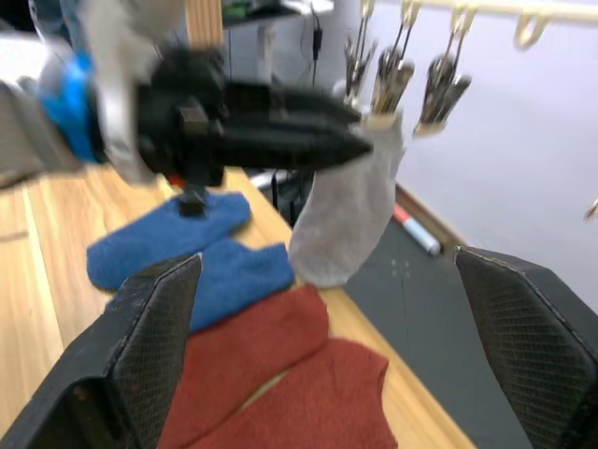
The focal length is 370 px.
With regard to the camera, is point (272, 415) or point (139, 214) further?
point (139, 214)

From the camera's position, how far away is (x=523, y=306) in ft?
0.241

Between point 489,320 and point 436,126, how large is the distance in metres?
0.163

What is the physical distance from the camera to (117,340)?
0.202 ft

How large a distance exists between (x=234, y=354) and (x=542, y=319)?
0.264 metres

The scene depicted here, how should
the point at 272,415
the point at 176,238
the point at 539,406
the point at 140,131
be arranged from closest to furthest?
the point at 539,406 → the point at 140,131 → the point at 272,415 → the point at 176,238

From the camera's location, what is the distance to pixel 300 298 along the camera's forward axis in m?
0.334

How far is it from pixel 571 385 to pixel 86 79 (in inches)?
7.90

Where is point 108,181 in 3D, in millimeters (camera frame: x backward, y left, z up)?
(-455, 242, 52)

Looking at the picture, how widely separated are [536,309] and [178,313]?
7.7 centimetres

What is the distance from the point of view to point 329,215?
0.287 meters

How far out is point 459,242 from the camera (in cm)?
121.7

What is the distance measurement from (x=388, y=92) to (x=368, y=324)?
204 mm

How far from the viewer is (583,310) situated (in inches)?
2.60

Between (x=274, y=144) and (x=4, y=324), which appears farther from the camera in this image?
(x=4, y=324)

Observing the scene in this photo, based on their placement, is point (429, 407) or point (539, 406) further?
point (429, 407)

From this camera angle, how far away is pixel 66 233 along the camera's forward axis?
39.3 cm

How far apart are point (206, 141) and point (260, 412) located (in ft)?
0.688

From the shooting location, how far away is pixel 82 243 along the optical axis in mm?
383

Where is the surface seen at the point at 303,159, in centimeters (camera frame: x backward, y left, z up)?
(-16.6, -0.2, 2.9)

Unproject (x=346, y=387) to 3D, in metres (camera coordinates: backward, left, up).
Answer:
(-0.283, -0.036, -0.129)

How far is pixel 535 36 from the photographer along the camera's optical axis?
16.2 centimetres

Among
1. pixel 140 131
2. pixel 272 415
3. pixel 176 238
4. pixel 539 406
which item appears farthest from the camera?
pixel 176 238
